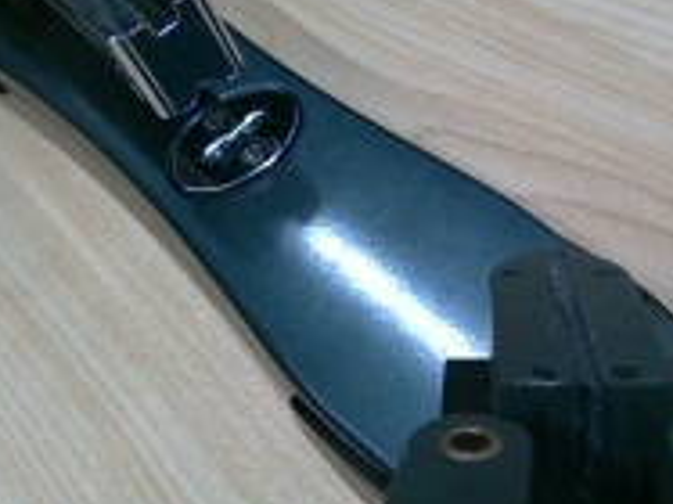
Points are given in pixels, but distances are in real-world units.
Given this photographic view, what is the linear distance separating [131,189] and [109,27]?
0.049 meters

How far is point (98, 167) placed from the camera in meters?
0.191

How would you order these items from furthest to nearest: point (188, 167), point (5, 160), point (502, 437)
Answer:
1. point (5, 160)
2. point (188, 167)
3. point (502, 437)

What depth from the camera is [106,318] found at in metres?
0.164

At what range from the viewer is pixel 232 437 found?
0.139m

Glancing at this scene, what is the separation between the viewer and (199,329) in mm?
155

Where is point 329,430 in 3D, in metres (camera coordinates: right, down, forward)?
(-0.001, 0.027, 0.121)

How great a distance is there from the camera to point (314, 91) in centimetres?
16.0

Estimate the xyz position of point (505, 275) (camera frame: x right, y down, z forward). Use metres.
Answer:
(0.020, 0.003, 0.091)

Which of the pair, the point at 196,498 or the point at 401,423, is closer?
the point at 401,423

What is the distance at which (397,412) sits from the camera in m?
0.110

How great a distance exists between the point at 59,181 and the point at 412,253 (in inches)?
3.87

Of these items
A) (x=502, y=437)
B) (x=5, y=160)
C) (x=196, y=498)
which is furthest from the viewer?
(x=5, y=160)

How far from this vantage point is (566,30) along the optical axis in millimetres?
170

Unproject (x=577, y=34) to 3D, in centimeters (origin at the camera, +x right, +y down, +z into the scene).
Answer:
(5.4, -4.9, 16.9)

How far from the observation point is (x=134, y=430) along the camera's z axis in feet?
0.481

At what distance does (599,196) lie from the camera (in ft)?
0.467

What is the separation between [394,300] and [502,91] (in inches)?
2.51

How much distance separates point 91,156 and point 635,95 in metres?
0.123

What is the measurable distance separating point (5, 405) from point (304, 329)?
0.215 ft

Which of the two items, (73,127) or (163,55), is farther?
(73,127)

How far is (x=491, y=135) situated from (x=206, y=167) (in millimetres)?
56

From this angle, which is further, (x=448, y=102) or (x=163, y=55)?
(x=448, y=102)
